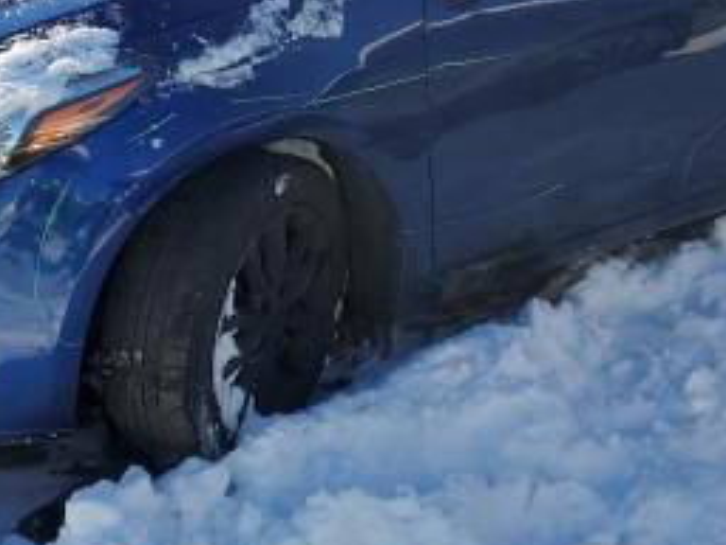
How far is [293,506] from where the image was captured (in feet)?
9.66

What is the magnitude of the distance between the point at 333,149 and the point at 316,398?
1.96 feet

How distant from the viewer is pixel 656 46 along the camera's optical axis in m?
3.63

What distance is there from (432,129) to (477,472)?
73 cm

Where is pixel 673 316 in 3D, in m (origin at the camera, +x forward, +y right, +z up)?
(3.77, 0.77, -0.11)

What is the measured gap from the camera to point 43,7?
2922mm

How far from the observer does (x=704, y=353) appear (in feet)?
11.8

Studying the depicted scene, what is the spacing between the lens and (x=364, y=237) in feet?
10.8

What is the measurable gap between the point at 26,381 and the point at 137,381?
21cm

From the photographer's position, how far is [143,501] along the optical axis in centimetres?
290

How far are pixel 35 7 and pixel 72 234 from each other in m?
0.49

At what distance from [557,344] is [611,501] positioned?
1.78ft

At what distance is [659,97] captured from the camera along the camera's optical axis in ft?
12.1

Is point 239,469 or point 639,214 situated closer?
point 239,469

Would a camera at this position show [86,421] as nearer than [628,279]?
Yes

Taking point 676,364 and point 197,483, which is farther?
point 676,364

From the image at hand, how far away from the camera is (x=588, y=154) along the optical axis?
141 inches

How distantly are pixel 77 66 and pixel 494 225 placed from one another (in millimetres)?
1096

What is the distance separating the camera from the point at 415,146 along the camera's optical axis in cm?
323

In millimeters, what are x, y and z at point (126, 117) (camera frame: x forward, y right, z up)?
(2800, -444, 289)

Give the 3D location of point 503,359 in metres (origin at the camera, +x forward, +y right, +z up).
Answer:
(3.39, 0.31, -0.19)
